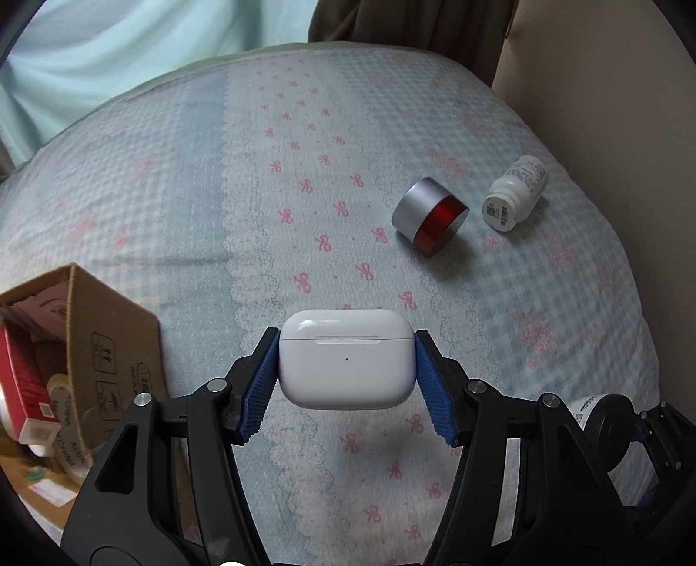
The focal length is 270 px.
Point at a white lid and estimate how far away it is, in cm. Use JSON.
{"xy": [308, 325], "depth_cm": 10.9}
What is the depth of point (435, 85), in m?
0.359
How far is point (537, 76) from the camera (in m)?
0.407
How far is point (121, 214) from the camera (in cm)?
20.6
